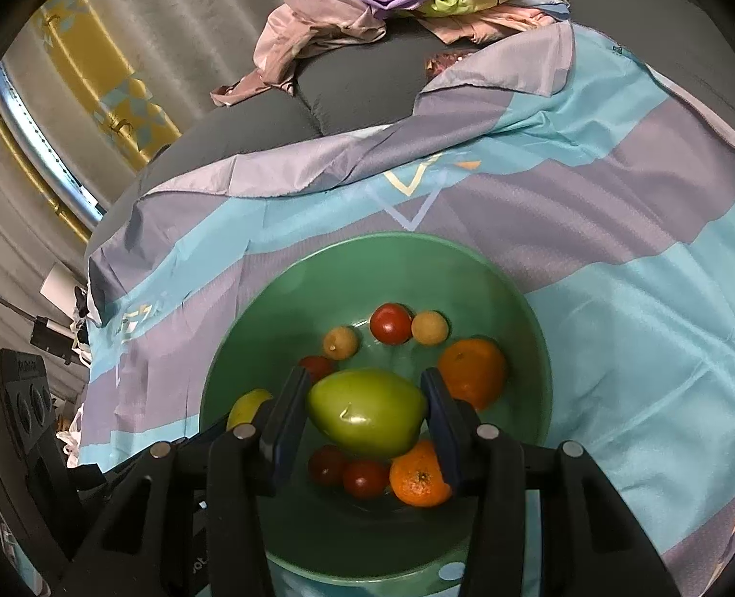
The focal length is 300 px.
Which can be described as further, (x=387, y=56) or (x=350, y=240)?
(x=387, y=56)

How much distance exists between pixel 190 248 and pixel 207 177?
0.147m

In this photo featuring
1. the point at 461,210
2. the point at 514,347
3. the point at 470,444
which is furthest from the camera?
the point at 461,210

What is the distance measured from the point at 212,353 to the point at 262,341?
0.451 feet

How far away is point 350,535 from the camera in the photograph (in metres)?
0.133

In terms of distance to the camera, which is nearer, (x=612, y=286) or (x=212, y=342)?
(x=612, y=286)

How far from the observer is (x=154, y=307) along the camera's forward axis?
0.461 m

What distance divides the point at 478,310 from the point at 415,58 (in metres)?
0.468

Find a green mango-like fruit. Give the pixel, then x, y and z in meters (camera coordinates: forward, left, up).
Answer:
(367, 412), at (0.093, 0.000, -0.038)

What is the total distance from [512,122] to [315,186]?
297 mm

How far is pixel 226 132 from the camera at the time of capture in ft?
1.484

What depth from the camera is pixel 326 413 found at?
9.6cm

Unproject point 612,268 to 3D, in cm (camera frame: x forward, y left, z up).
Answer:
(18.7, -20.9, 2.7)

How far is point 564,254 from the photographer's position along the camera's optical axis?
0.703 feet

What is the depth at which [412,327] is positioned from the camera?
21.4 centimetres

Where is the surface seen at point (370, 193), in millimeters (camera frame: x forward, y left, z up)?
(351, -3, 131)

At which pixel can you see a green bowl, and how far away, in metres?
(290,294), 0.218 metres

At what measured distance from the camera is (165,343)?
36.6 cm

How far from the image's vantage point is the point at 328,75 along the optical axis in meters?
0.410
